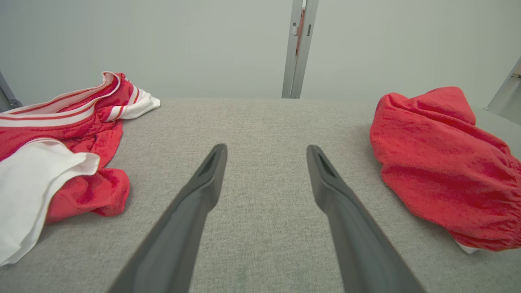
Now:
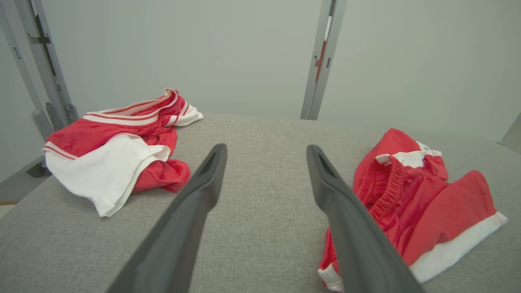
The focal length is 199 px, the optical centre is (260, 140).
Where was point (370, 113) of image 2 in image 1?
[356, 86]
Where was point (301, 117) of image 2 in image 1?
[282, 96]
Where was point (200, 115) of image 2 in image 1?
[156, 103]
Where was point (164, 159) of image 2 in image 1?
[91, 172]
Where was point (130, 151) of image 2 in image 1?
[38, 167]
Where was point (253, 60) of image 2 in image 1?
[222, 31]
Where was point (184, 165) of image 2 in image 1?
[122, 176]
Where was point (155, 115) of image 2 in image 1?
[89, 109]
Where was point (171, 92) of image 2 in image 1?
[113, 77]
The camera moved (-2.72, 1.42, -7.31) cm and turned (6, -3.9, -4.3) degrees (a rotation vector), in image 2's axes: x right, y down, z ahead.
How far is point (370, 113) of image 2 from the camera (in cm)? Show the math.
In image 1: (356, 86)
Lens distortion: small
Without the rotation = (356, 86) rotated by (-6, 3.9, 4.3) degrees = (374, 114)
Parallax in x = 374 − 370 = 4 px, too small to triangulate
Estimated depth ≈ 84.6 cm
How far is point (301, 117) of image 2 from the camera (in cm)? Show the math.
In image 1: (282, 96)
Lens distortion: small
Without the rotation = (282, 96) rotated by (-6, 3.9, 4.3) degrees = (298, 119)
Parallax in x = 298 − 301 = -3 px, too small to triangulate
Estimated depth ≈ 85.4 cm
